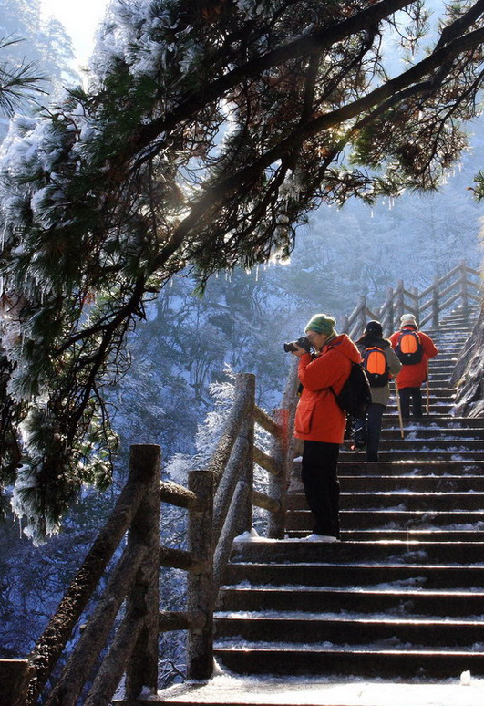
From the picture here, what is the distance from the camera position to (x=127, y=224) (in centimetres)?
342

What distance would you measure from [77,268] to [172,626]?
1701 millimetres

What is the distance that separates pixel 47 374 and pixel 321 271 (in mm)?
62602

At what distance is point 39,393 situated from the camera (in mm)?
3063

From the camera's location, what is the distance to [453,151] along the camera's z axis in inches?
189

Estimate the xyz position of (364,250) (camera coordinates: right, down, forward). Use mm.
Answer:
(10993, -9228, 68274)

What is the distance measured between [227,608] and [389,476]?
287 centimetres

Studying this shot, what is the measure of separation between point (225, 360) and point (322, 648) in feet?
139

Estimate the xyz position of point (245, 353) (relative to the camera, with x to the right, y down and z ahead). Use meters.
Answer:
(0.24, 0.03, 48.85)

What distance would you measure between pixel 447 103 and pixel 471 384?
7322 mm

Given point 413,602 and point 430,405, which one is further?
point 430,405

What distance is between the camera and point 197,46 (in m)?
2.90

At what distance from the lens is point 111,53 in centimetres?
297

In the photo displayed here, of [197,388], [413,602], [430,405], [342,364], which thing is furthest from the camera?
[197,388]

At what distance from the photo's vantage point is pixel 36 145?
2758 mm

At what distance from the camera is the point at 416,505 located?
6.52 meters

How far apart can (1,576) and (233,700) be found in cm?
2200

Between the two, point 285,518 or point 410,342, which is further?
point 410,342

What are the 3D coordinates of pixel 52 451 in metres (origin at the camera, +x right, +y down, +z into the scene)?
(-0.82, 0.43, 3.33)

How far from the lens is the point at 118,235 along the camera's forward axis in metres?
3.14

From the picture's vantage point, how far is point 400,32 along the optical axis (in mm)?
4099

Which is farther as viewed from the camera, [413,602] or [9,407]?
[413,602]

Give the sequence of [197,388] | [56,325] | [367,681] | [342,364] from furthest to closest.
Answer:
[197,388] → [342,364] → [367,681] → [56,325]
